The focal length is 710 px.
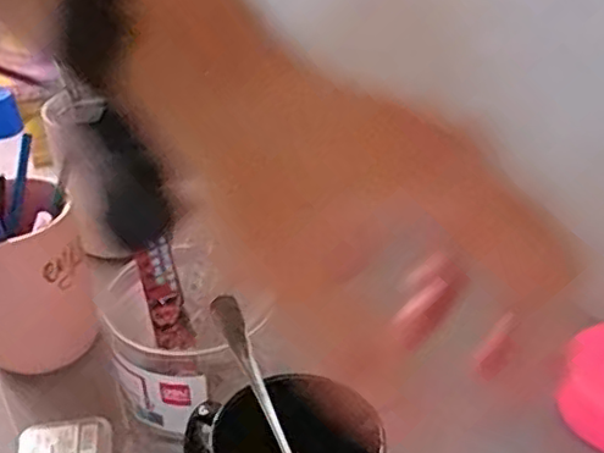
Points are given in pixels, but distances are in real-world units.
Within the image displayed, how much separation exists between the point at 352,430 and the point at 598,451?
20.1cm

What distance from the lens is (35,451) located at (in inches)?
16.96

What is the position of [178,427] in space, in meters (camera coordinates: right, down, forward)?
(-0.083, 0.137, 0.466)

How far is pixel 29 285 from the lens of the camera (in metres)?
0.489

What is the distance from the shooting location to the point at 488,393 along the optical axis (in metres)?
0.504

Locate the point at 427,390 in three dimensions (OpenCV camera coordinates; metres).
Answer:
(0.090, 0.118, 0.504)

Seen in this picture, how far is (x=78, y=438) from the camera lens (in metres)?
0.439

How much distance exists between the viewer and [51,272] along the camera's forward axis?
47.7cm

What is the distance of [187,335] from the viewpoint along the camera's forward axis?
48.9cm

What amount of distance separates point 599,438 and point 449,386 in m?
0.104

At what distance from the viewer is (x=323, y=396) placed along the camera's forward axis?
393 mm

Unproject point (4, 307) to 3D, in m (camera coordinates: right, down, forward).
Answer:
(-0.212, 0.058, 0.492)

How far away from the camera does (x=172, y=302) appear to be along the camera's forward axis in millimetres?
495

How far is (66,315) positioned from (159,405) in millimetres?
98

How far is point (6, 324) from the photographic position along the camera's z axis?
494 mm

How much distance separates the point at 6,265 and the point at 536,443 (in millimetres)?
388

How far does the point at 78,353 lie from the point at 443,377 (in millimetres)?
264
